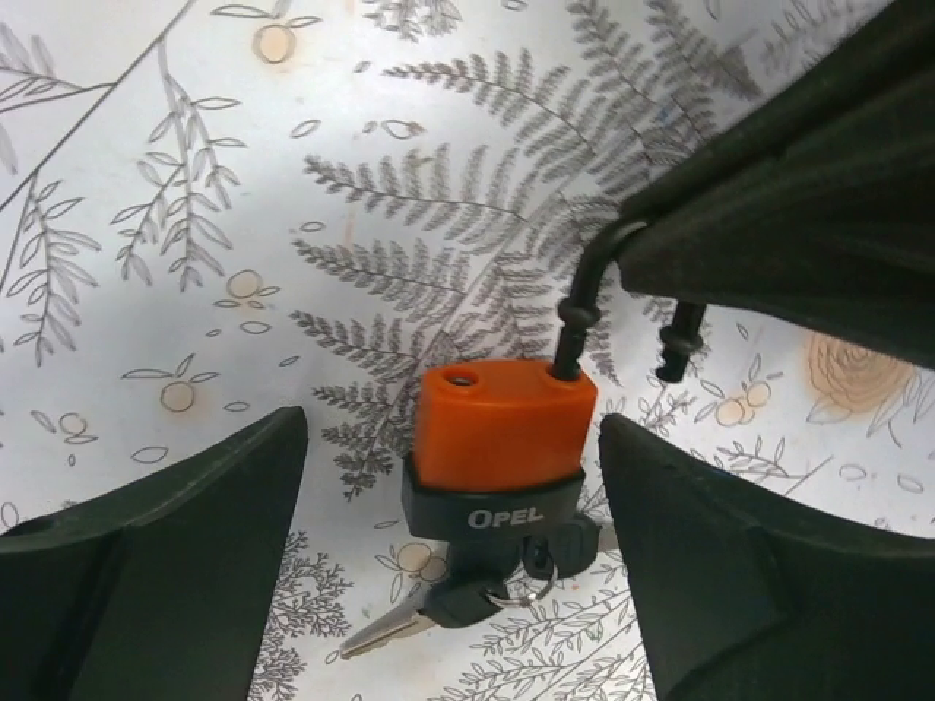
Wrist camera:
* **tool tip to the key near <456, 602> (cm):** 5.5
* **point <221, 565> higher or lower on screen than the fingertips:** lower
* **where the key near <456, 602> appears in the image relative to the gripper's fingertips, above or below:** below
